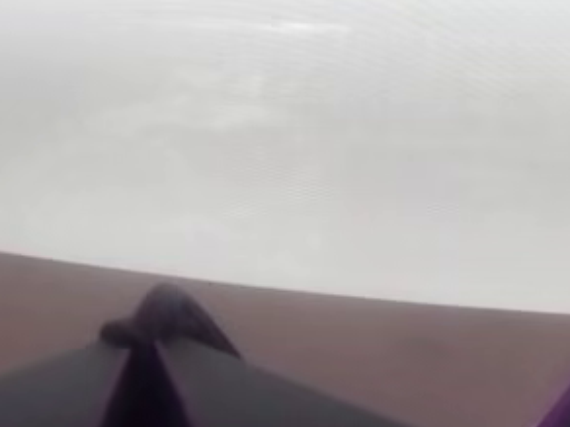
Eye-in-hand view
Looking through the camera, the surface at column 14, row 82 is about 57.3 cm away.
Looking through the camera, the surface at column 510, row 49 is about 49.3 cm away.
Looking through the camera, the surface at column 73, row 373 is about 7.3 cm away.
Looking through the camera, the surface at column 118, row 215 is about 62.7 cm away.
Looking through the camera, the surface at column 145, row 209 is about 61.7 cm away.
